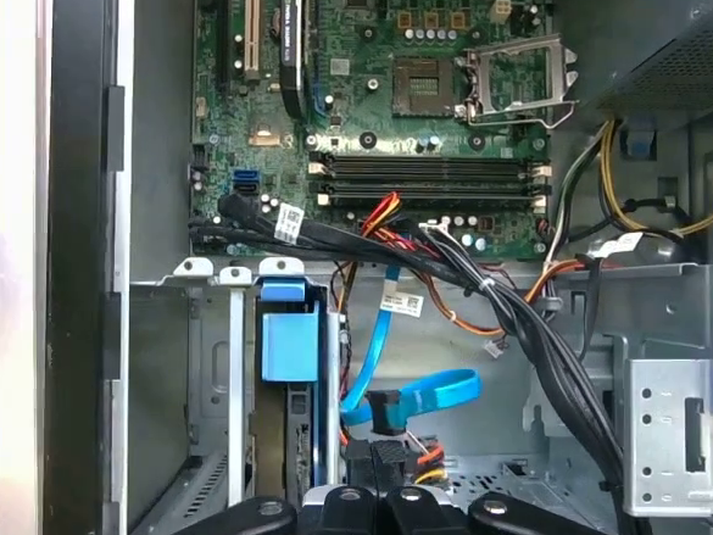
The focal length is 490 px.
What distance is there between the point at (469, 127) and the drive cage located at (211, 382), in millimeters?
~252 mm.
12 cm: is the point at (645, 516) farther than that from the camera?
Yes.
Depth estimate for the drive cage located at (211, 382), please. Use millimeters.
~334 mm.
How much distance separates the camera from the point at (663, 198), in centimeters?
~35.0 cm.
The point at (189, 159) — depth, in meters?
~0.320 m.
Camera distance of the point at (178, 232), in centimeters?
~29.9 cm.
